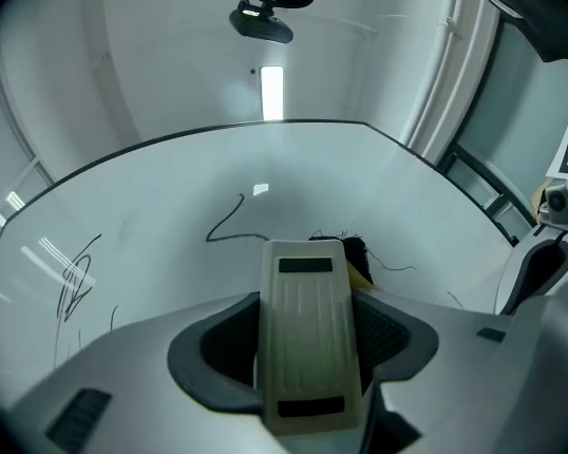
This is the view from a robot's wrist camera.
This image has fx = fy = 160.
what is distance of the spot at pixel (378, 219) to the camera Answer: 163 millimetres
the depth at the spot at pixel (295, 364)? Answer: 65 millimetres
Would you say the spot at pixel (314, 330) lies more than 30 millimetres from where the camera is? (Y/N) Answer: Y
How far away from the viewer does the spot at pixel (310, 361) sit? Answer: 66 millimetres
